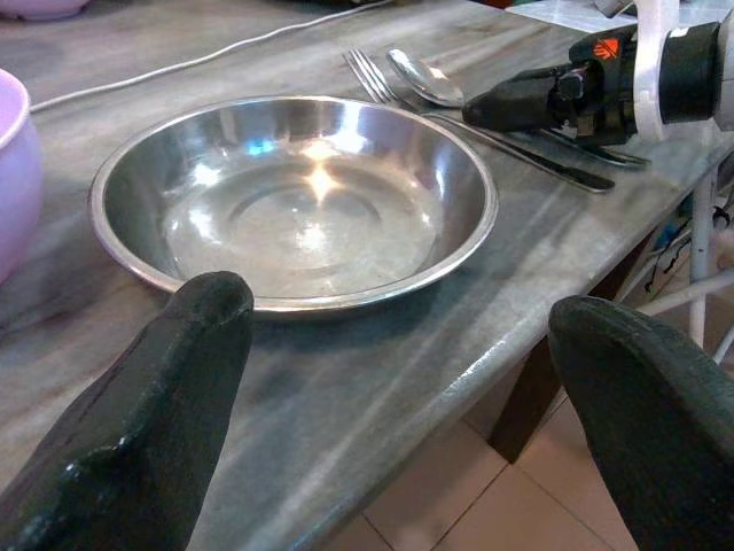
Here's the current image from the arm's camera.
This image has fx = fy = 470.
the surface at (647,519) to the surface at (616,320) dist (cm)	3
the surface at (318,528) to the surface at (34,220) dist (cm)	14
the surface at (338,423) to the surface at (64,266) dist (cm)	13
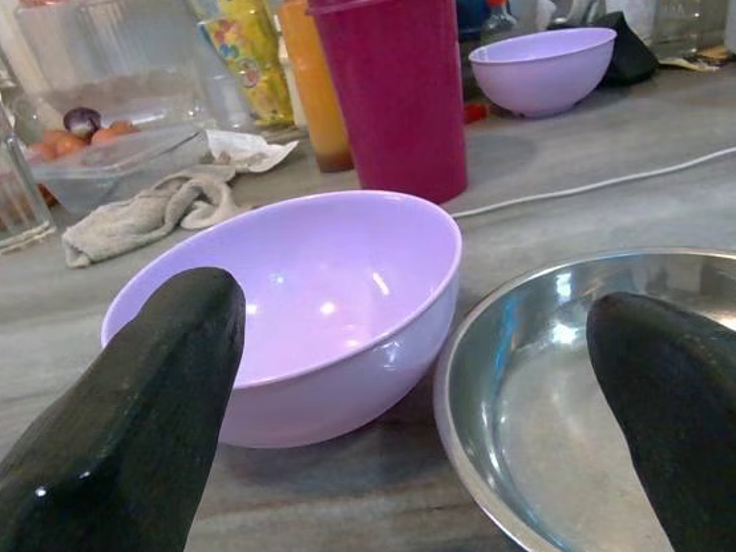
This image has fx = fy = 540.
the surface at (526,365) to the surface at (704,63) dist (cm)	51
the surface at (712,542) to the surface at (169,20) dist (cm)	75
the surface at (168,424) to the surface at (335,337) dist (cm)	18
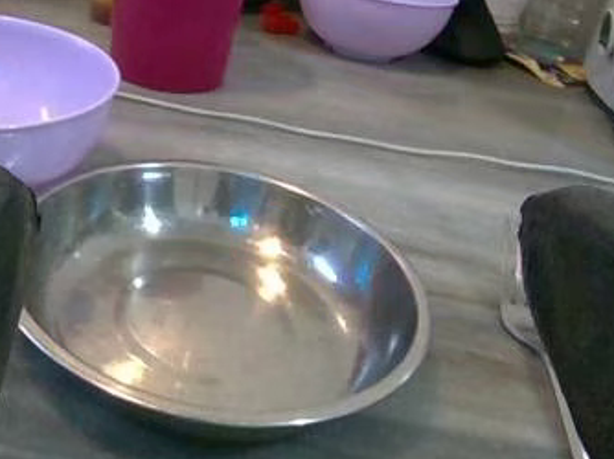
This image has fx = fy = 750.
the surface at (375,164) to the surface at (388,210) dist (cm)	6
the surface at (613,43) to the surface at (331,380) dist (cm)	40
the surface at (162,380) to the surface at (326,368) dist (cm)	6
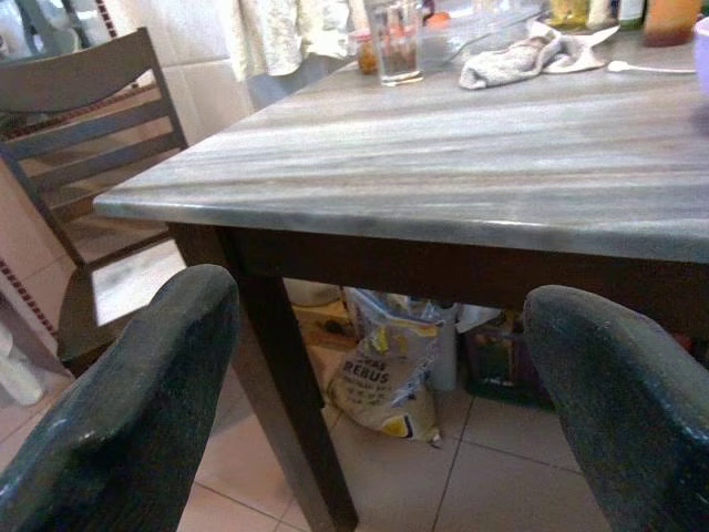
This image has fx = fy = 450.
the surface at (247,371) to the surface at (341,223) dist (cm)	31
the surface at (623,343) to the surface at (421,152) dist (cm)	31
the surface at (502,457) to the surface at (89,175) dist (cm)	102
